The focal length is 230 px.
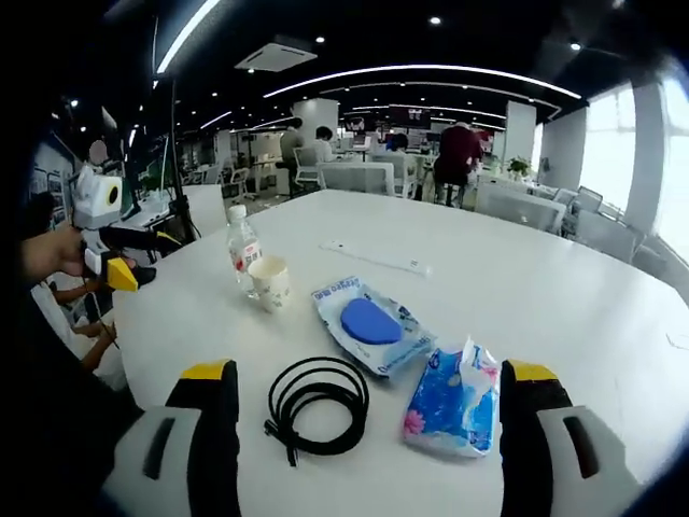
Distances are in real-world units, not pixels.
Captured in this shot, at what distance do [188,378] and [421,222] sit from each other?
2.714 feet

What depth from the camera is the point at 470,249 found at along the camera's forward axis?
633 millimetres

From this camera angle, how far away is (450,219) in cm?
86.4

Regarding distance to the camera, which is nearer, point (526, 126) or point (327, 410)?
point (327, 410)

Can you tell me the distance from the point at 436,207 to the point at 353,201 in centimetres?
38.6

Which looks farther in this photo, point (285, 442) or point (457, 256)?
point (457, 256)

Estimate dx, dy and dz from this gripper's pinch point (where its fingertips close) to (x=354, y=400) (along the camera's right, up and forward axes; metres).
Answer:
(-0.023, -0.116, 0.123)

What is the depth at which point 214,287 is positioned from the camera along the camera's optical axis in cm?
45.6

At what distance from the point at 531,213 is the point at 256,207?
3.732m

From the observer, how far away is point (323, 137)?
3.110 m

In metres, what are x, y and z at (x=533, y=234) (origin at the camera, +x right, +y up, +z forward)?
(0.730, 0.127, 0.779)

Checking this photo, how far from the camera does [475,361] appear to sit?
25.3 centimetres

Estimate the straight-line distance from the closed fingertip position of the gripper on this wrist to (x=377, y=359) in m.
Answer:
0.191

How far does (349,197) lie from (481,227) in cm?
64.8

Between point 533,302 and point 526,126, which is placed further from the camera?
point 526,126

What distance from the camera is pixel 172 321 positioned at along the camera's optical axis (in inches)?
13.54

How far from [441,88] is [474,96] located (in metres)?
0.839

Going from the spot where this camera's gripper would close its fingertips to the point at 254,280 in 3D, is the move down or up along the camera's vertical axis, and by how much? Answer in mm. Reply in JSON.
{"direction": "up", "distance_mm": 27}

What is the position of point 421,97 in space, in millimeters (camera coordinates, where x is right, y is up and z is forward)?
(1454, 4193, 4498)

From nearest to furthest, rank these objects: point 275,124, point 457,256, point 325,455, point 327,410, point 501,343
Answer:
1. point 325,455
2. point 327,410
3. point 501,343
4. point 457,256
5. point 275,124

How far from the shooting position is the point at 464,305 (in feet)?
1.371

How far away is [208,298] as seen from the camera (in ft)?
1.376

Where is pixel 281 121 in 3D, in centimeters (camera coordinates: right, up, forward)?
(-213.8, 371.2, 481.2)

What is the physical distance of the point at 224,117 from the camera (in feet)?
13.512

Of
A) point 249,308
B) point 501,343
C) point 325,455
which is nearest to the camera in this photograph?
point 325,455

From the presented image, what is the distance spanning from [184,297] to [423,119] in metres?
3.535

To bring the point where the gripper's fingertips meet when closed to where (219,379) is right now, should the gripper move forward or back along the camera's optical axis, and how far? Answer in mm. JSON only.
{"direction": "back", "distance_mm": 55}
